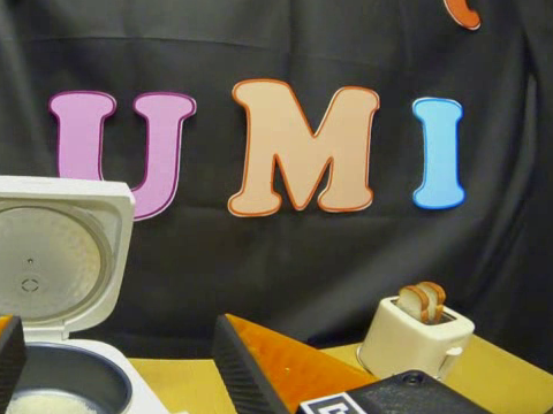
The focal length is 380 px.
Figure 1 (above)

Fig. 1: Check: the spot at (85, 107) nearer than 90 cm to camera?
yep
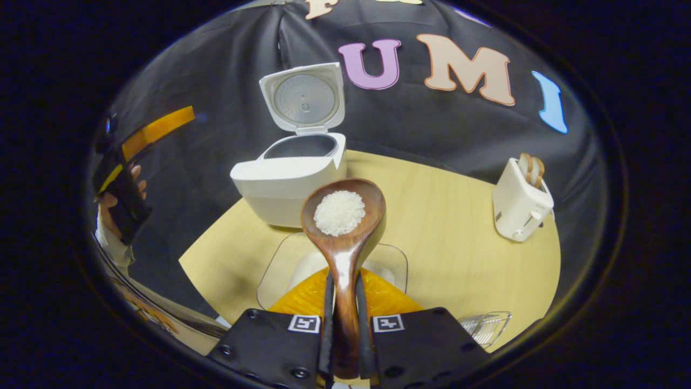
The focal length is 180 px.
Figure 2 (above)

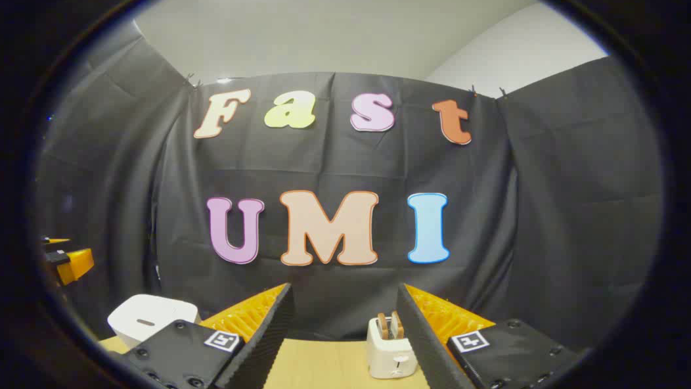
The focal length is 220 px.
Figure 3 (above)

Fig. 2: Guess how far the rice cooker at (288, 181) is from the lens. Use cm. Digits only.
27.4
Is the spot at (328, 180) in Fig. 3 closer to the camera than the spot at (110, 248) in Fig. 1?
nope
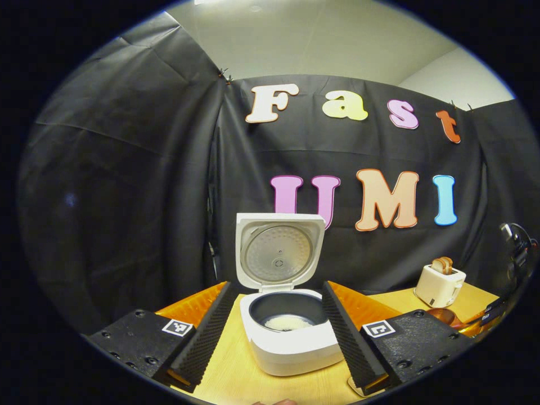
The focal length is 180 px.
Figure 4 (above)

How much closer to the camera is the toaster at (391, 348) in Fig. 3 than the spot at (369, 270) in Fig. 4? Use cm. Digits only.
35.3
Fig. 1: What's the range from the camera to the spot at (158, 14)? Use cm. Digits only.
64.5
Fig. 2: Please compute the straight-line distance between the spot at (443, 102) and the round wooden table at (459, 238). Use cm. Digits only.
52.8
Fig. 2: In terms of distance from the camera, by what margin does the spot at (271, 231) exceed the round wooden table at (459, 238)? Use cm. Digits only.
7.6
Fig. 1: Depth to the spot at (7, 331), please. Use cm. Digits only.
10.8
